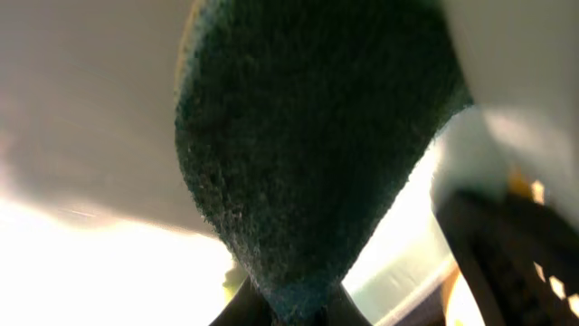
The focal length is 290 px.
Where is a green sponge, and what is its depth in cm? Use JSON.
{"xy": [320, 91], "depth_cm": 6.5}
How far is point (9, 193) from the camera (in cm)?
6.6
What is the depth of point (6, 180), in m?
0.07
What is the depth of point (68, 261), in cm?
8.3
